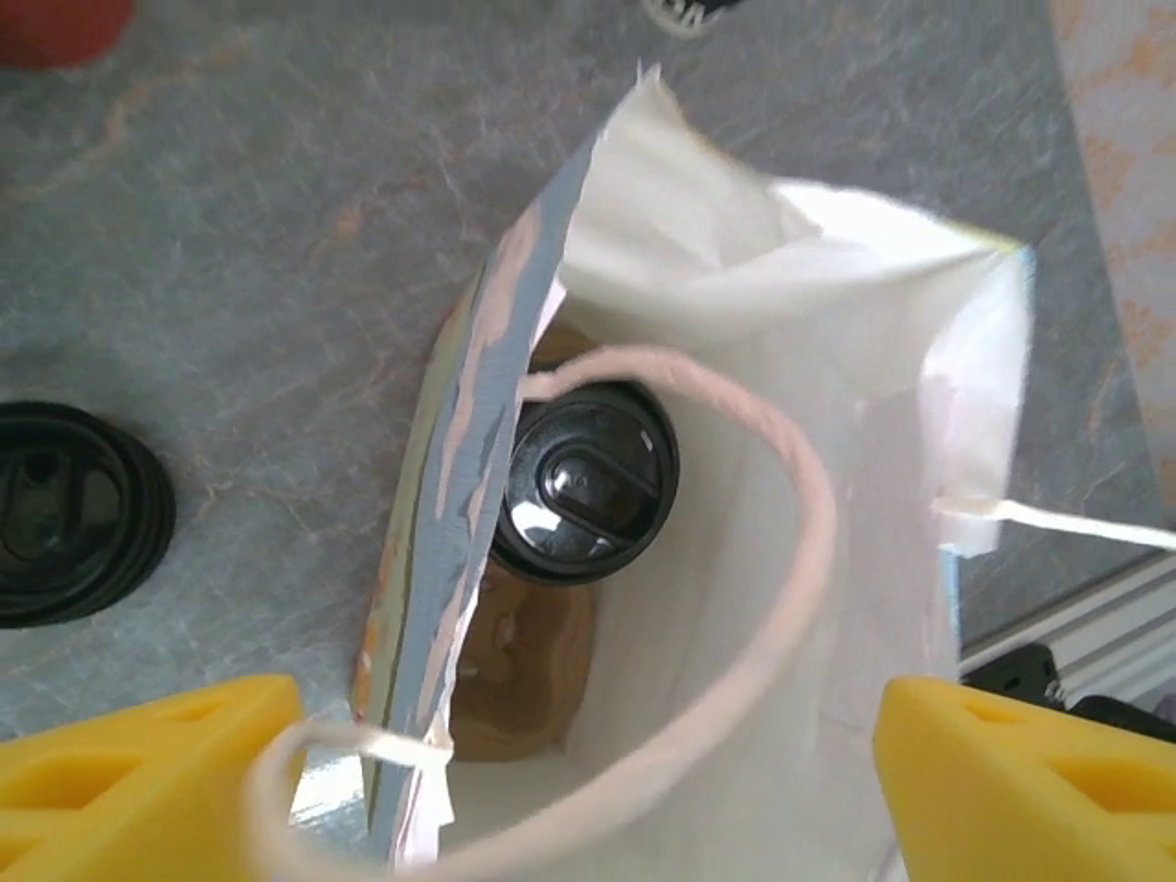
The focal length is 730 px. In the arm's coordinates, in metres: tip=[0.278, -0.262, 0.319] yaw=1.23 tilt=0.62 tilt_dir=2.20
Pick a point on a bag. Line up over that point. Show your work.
Bag: at (864, 368)
Spot straight below the gripper: (373, 538)
Offset right in the image ≈ 0.121 m
Offset up in the image ≈ 0.062 m
Image right, in the arm's axes = (cos(yaw), sin(yaw)) = (cos(1.23), sin(1.23)) = (0.334, 0.942)
Image up, in the arm's axes = (-sin(yaw), cos(yaw)) = (-0.942, 0.334)
Move = offset right × image right + offset up × image up = 0.121 × (0.334, 0.942) + 0.062 × (-0.942, 0.334) = (-0.018, 0.135) m
Target = tip + move = (0.278, -0.262) + (-0.018, 0.135) = (0.260, -0.127) m
Distance to move = √((-0.018)² + 0.135²) = 0.136 m
Lined up before moving (within 0.02 m)? 0.136 ≥ 0.02, so no
